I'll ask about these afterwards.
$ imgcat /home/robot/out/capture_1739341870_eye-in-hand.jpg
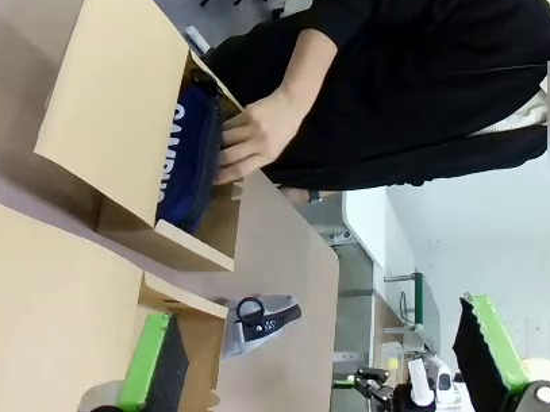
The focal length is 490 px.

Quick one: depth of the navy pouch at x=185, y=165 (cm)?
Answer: 61.7 cm
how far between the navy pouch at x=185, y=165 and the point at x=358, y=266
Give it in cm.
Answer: 159.7 cm
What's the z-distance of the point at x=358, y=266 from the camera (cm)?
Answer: 210.8 cm
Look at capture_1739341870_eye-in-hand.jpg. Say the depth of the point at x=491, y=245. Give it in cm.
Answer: 365.3 cm
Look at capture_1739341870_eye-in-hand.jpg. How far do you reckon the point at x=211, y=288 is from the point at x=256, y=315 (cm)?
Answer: 8.6 cm
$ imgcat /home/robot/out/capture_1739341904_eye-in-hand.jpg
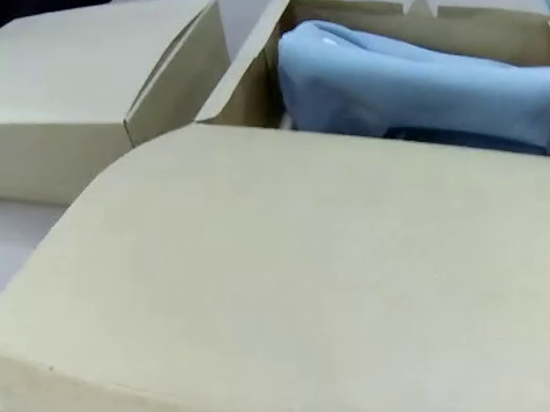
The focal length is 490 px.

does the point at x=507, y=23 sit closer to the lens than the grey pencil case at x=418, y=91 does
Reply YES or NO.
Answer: NO
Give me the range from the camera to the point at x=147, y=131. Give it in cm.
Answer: 31.4 cm
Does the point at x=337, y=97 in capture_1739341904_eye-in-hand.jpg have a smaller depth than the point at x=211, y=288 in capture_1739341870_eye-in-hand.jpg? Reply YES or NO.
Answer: YES
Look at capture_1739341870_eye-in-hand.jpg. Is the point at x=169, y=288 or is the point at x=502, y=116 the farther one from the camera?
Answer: the point at x=502, y=116
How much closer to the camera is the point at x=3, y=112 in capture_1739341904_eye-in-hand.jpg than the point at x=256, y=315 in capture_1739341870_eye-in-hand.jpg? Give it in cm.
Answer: 41.4 cm
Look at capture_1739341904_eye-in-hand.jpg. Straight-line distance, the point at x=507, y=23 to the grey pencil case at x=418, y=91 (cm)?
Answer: 13.1 cm
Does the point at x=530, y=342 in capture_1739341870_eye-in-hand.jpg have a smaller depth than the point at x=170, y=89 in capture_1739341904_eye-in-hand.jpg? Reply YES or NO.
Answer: NO
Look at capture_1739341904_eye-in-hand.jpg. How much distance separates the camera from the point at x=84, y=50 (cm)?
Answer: 35.6 cm
